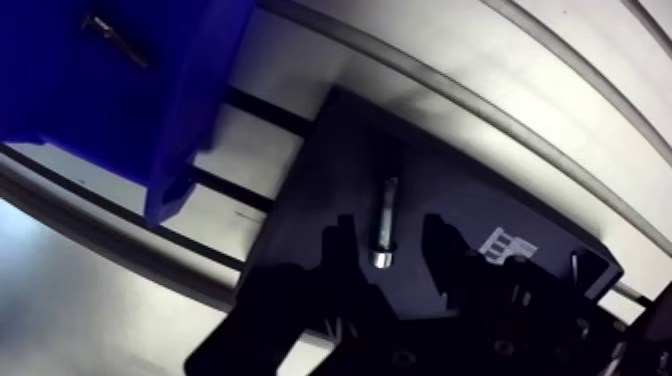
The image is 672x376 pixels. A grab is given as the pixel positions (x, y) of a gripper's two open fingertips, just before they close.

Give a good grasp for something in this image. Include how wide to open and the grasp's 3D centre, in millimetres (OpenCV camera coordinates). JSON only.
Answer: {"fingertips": [[354, 243], [410, 239]], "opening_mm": 31, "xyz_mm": [33, 27, 203]}

